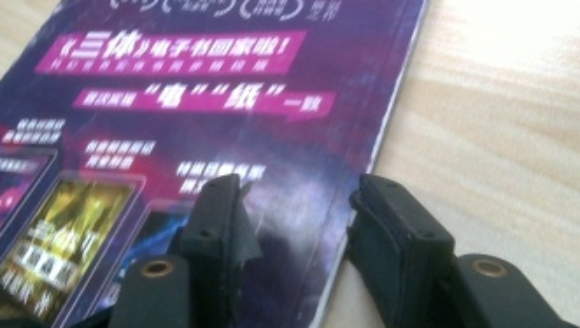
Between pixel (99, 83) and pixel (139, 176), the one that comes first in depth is pixel (139, 176).
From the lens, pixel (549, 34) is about 5 inches away.
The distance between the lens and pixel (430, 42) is 6 inches.
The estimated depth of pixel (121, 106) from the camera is 6 inches.
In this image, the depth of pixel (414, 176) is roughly 5 inches.
